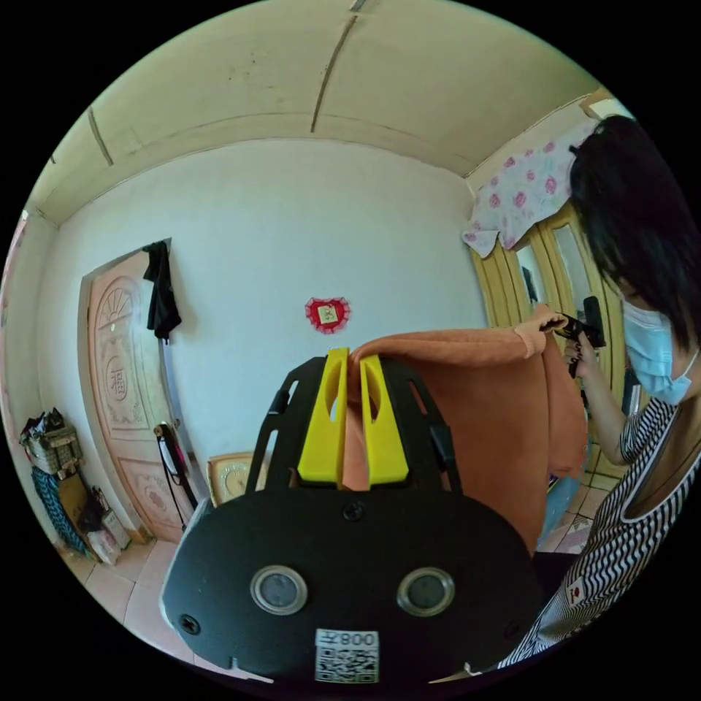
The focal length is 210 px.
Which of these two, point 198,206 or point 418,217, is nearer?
point 198,206

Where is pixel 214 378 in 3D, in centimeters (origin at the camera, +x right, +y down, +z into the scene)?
(-105.7, 15.4, 134.1)

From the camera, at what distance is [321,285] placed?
1.55 metres

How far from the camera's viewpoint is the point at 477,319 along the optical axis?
6.918 ft

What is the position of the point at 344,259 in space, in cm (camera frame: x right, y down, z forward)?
(-8.3, -81.0, 158.5)

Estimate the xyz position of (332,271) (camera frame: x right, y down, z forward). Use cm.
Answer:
(-17.5, -69.5, 156.4)

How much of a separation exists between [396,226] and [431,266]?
52.2 cm

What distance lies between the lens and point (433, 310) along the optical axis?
6.140 ft

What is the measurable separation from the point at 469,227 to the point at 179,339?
10.730 ft

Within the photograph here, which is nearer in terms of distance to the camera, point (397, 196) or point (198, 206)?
point (198, 206)

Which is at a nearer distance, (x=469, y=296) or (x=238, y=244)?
(x=238, y=244)

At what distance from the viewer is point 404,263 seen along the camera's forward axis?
5.751ft

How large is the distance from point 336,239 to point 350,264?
25.7cm

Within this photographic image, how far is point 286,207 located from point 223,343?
4.079 ft

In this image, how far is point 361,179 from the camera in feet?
5.21

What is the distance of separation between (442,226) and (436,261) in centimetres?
49.3

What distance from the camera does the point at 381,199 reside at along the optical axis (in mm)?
1656

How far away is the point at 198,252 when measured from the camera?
1238 millimetres

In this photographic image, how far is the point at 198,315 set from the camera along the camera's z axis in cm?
128.5

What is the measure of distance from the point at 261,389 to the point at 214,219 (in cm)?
149.1

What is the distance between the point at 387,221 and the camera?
168.4 centimetres
